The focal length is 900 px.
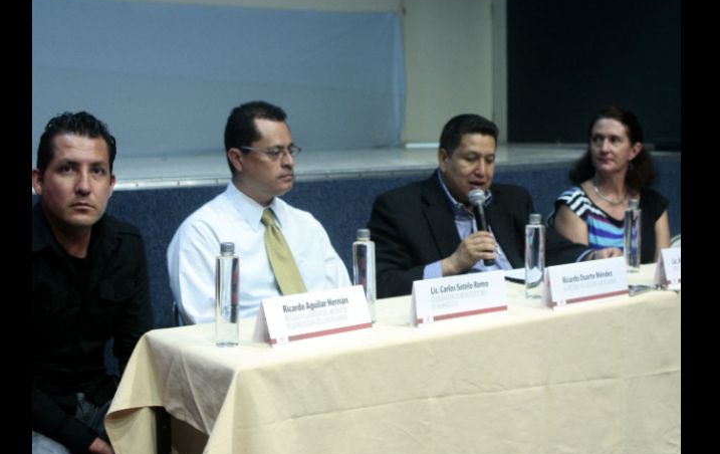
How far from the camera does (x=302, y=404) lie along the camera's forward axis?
1703mm

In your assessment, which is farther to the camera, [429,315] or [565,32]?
[565,32]

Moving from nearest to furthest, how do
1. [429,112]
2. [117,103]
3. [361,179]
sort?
1. [361,179]
2. [117,103]
3. [429,112]

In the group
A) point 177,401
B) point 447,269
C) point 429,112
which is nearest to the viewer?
point 177,401

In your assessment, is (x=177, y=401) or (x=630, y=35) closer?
(x=177, y=401)

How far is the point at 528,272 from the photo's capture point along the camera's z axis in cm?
227

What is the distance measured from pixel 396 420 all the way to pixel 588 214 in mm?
1827

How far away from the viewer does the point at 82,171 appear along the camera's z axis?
84.5 inches

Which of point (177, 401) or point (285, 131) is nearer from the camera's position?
point (177, 401)

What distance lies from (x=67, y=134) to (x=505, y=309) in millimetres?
1122

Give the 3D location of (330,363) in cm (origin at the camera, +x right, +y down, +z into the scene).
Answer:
(-6, 26, 173)

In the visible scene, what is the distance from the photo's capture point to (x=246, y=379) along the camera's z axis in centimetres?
162

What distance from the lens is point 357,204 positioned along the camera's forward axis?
4.23 meters

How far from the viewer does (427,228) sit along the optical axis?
9.41 ft

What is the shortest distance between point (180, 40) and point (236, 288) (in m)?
4.93

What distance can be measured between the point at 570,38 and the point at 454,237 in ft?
14.8

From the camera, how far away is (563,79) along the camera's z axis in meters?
6.97

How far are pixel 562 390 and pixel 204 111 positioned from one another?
15.7 ft

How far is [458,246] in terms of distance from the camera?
2751 mm

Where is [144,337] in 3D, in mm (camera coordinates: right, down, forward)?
(-457, 235, 1904)

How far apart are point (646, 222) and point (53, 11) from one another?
13.4 feet

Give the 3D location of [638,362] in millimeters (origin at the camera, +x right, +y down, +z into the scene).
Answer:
(686, 333, 2221)

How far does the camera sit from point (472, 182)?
113 inches
